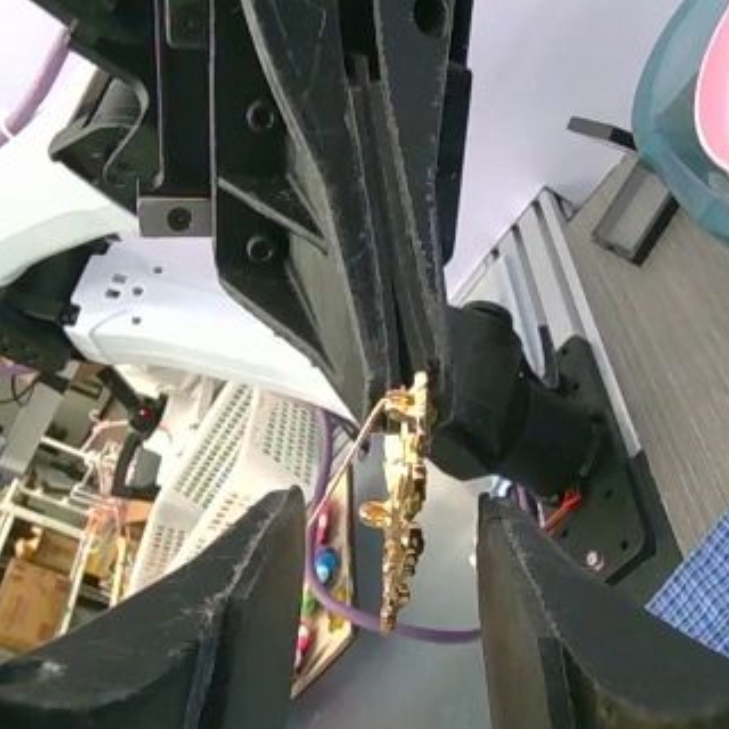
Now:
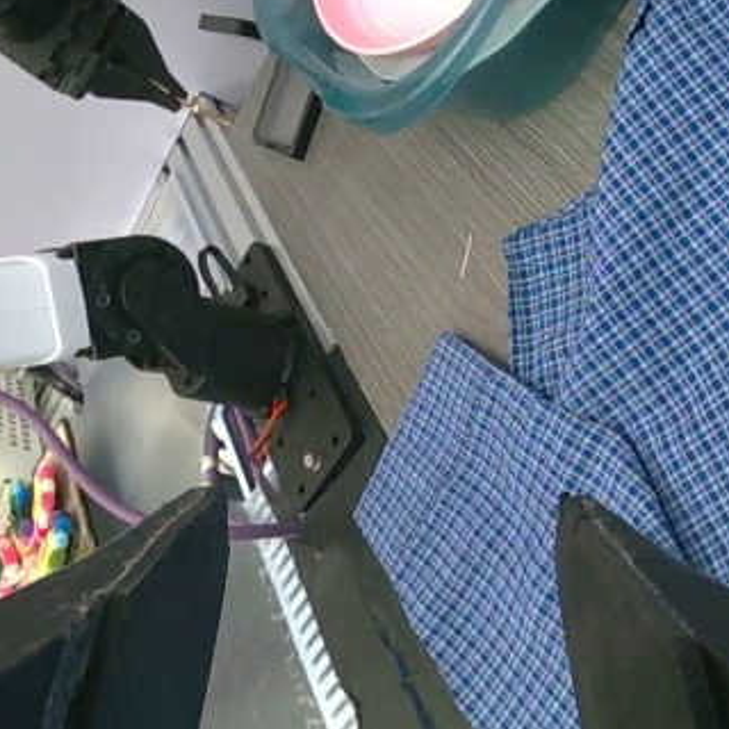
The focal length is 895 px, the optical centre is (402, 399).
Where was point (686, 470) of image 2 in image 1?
out of view
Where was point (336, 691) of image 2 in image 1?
out of view
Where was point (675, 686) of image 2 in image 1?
on the gripper
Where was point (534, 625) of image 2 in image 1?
out of view
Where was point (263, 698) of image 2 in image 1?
out of view
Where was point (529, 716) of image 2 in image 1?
out of view
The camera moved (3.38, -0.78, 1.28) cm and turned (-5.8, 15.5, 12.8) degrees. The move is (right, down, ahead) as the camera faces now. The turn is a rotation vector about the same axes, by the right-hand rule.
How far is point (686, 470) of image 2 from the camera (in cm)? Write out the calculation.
Match in image 1: out of view, so can't triangulate
Depth by eye ~ 33.6 cm
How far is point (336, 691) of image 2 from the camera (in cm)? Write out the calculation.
Match in image 1: out of view, so can't triangulate
Depth by eye ~ 47.7 cm
